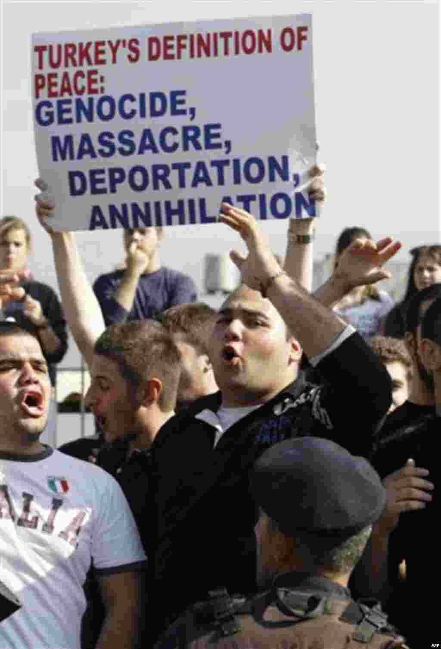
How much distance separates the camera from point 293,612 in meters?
2.98

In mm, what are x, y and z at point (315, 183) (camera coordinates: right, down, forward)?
(361, -535, 5500)

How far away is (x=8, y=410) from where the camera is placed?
4621 mm

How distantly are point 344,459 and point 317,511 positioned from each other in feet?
0.56

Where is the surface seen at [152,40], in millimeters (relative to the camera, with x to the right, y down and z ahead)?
(-275, -1145, 5852)

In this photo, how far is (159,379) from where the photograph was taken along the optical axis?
5234 mm

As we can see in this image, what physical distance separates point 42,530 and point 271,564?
4.52 feet

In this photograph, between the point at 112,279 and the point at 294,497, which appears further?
the point at 112,279

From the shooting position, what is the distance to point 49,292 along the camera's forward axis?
8.59m

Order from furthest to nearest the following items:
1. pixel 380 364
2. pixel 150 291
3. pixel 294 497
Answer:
pixel 150 291 > pixel 380 364 > pixel 294 497

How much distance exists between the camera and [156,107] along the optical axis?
5789 mm

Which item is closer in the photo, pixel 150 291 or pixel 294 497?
pixel 294 497

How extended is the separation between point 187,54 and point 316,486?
306 centimetres

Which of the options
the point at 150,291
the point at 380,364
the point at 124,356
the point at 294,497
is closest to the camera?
the point at 294,497

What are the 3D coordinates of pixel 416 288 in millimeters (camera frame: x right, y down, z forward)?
(1101, -201, 8148)

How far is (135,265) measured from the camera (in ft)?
26.0

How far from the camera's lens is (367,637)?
293 cm

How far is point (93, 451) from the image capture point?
592cm

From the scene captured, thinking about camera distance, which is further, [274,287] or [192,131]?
[192,131]

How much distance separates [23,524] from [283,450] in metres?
1.38

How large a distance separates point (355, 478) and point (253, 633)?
0.42 meters

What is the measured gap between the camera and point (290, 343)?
4770 millimetres

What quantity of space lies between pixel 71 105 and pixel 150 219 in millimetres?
573
